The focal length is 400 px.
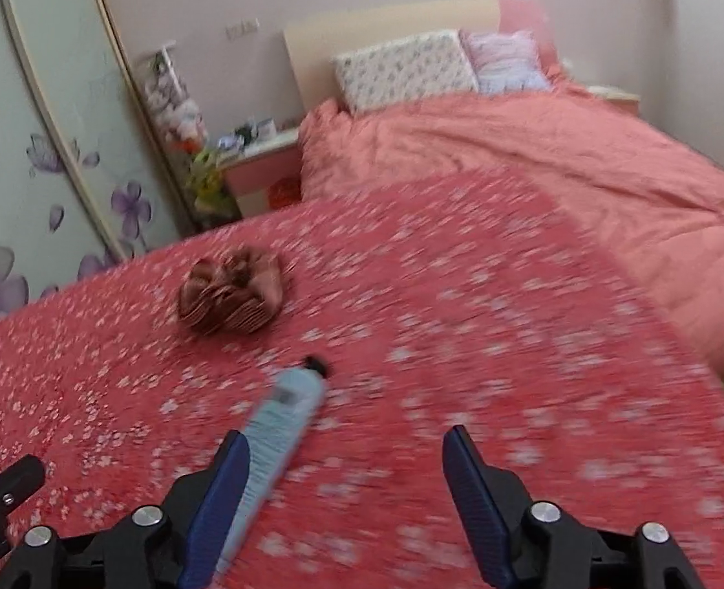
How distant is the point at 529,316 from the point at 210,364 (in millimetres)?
200

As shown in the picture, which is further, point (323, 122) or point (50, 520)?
point (323, 122)

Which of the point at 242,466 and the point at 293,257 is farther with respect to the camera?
the point at 293,257

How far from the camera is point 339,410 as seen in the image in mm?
196

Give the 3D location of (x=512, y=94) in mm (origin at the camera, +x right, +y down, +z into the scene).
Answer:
(716, -972, 1648)

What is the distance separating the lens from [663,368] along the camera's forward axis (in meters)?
0.166

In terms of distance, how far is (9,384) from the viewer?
0.931ft

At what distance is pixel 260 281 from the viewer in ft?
0.827

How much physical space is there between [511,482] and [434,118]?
5.349ft

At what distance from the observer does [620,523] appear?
116 mm

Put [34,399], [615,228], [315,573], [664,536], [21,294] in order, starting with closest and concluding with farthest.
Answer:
[664,536] → [315,573] → [34,399] → [615,228] → [21,294]

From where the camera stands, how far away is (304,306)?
270 mm

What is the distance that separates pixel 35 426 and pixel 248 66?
2.080 m

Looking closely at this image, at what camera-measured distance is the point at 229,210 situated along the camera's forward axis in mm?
2075

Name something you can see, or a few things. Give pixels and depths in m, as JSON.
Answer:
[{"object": "headboard", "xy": [388, 25], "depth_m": 1.695}, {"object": "bedspread", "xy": [478, 303], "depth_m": 0.237}]

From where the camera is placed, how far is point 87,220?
1307 mm

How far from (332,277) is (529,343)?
14.8cm

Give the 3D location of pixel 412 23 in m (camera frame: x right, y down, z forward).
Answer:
(0.263, -1.392, 1.692)
